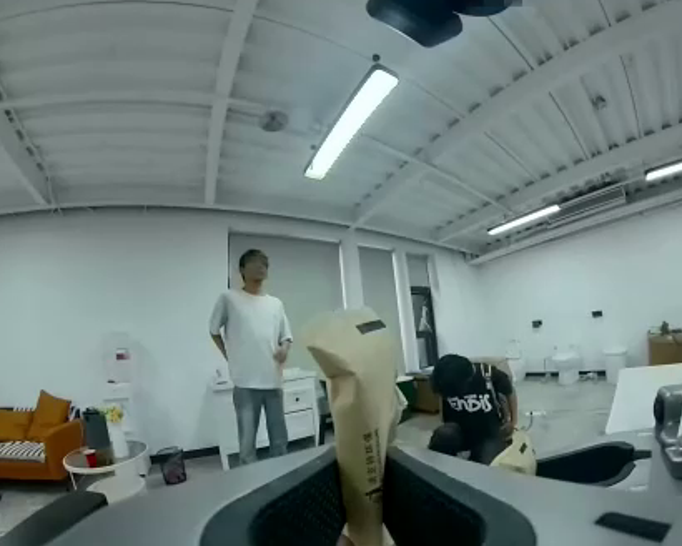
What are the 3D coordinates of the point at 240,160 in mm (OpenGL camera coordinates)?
(-983, 1116, -2396)

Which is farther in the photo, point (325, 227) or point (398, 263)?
point (398, 263)

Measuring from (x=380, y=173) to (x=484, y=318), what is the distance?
393.2 cm

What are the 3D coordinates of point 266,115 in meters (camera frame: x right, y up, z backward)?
(-0.489, 1.034, -1.559)

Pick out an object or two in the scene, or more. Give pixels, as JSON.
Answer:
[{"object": "tan paper-wrapped toothbrush", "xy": [355, 397]}]

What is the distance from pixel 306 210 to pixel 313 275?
844mm

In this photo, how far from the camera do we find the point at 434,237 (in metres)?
4.277

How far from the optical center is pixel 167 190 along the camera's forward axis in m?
2.492

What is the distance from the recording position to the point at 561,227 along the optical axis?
332.1 cm

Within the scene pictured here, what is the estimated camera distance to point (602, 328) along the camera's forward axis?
2781 mm

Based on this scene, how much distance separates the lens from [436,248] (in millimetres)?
4595

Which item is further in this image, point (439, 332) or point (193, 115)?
point (439, 332)

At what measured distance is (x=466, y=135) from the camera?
6.542ft

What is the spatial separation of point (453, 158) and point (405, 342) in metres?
2.657

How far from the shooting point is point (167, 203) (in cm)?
247.1

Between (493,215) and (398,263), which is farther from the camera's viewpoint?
(398,263)

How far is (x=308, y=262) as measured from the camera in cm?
342.3

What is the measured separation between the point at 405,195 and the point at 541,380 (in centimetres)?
393.9
